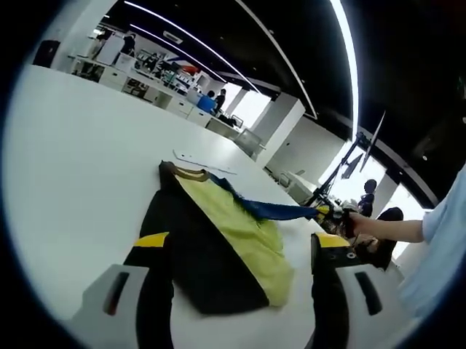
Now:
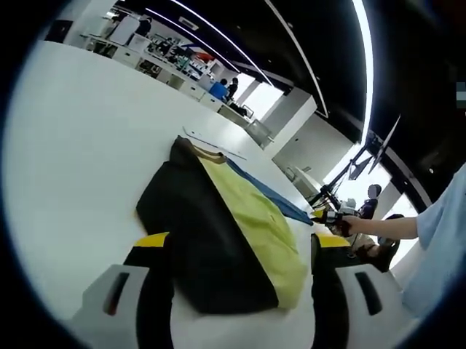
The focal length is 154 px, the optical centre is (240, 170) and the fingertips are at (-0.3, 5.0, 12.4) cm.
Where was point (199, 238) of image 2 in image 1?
[192, 252]
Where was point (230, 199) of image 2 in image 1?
[215, 214]
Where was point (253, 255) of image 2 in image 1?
[241, 262]
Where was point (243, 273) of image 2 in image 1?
[232, 277]
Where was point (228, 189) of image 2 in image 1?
[214, 205]
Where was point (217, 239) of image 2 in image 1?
[206, 251]
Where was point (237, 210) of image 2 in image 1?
[223, 224]
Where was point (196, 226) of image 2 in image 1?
[187, 242]
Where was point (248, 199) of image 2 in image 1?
[234, 212]
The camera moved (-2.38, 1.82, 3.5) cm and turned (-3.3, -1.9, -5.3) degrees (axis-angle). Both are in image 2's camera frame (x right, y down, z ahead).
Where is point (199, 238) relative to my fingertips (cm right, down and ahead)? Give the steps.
Match in image 1: (192, 252)
Lens distortion: too large to triangulate
Depth by eye: about 16.5 cm
Right of the camera: about -4.8 cm
Down from the camera: about 8.2 cm
From the fingertips = (right, down, depth) - fingertips = (-4.8, 8.2, 16.5) - (-0.3, 5.0, 12.4) = (-4.5, 3.2, 4.1) cm
Would closing now pinch that exact spot? no
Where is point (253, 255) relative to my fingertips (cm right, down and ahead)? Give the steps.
Match in image 1: (241, 262)
Lens distortion: too large to triangulate
Depth by eye: about 18.6 cm
Right of the camera: about 1.7 cm
Down from the camera: about 11.7 cm
From the fingertips = (right, down, depth) - fingertips = (1.7, 11.7, 18.6) - (-0.3, 5.0, 12.4) = (2.0, 6.7, 6.2) cm
Would closing now pinch that exact spot? no
